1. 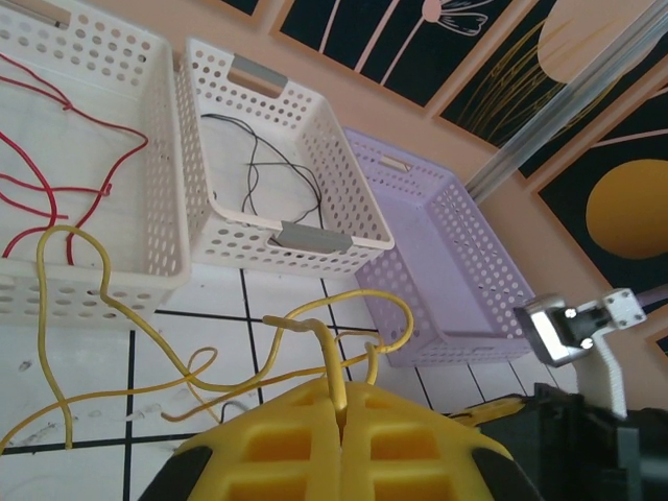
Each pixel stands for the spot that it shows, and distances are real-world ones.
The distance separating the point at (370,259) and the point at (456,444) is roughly 39.5 cm.
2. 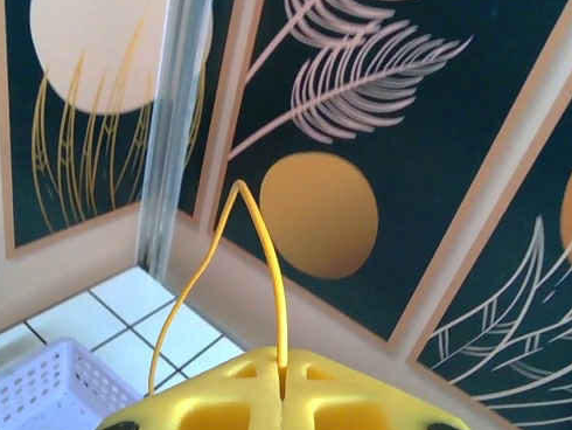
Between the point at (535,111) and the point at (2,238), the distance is 60.4 cm.
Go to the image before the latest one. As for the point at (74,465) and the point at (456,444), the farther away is the point at (74,465).
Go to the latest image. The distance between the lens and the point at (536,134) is 44.7 cm.
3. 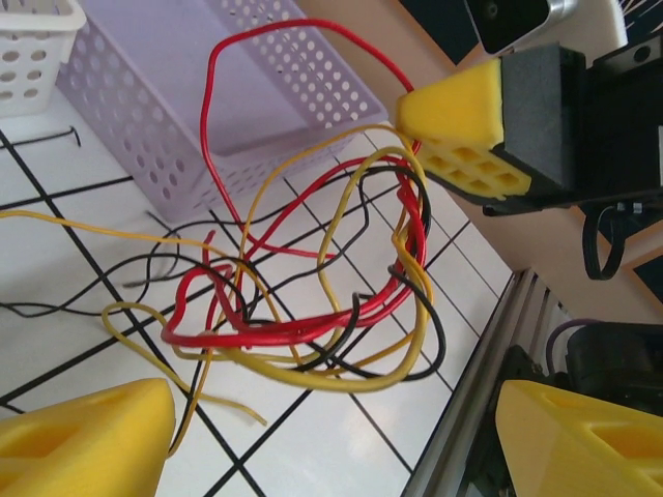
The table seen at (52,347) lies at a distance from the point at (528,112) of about 25.1 cm.
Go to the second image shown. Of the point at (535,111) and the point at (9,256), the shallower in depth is the point at (535,111).
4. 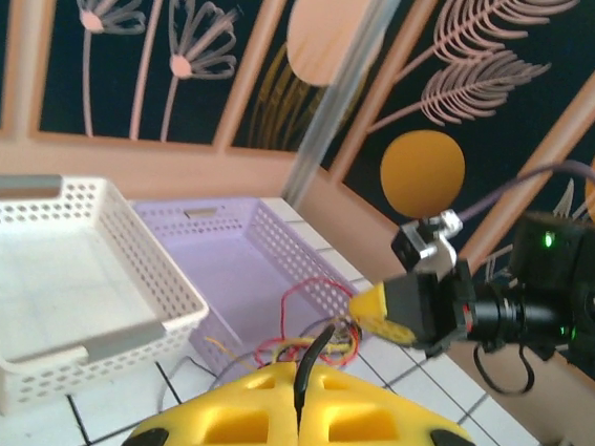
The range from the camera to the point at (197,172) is 82.2 cm.
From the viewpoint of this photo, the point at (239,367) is 46.2 cm away.
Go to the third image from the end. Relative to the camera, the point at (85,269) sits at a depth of 69.9 cm.
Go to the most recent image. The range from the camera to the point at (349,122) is 94.0 cm.
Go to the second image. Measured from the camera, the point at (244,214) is 68.3 cm away.
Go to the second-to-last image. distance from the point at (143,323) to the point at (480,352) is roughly 34.5 cm
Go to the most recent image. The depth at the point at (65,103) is 58.0 cm.
